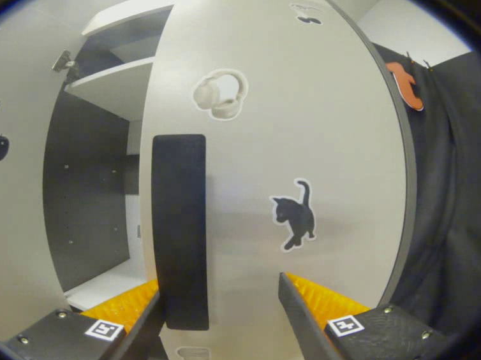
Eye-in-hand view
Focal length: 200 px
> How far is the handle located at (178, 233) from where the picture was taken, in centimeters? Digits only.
11.6
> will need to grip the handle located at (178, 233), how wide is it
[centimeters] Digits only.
3.2
